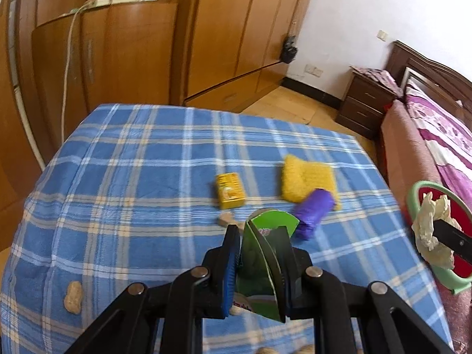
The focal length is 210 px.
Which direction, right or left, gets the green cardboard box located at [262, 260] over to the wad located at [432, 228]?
Right.
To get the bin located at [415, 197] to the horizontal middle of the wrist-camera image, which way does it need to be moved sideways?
Left.
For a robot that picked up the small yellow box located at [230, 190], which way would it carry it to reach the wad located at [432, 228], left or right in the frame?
Right.
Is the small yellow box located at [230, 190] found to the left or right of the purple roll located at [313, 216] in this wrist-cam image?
Left.
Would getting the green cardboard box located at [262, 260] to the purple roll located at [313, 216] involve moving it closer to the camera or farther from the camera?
Farther.
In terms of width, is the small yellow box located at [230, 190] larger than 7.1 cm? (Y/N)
N.
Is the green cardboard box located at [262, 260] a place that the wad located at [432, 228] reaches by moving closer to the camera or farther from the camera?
Closer.
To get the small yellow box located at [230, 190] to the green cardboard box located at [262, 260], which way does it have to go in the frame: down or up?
Down.
